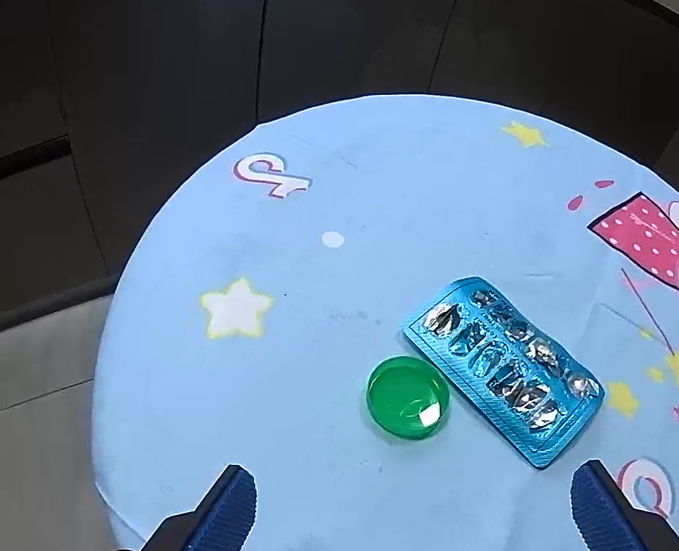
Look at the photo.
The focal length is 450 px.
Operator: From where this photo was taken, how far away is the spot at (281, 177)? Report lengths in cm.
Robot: 30.0 centimetres.
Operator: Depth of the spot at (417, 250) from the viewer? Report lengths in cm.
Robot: 26.5 centimetres.
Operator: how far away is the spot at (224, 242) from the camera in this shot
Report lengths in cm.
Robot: 25.4 centimetres.
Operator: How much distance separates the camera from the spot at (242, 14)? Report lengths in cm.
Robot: 61.9 centimetres.
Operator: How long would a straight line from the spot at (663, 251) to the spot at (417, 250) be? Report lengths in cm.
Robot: 22.4 centimetres.
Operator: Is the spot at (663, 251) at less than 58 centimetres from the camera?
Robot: Yes.
